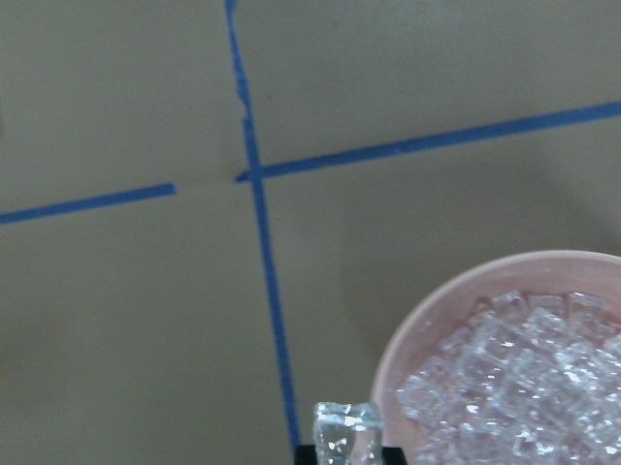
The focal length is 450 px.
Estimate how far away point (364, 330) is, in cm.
34.9
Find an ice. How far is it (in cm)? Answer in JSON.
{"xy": [347, 428], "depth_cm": 14.9}
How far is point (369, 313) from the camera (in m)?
0.348
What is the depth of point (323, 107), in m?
0.353
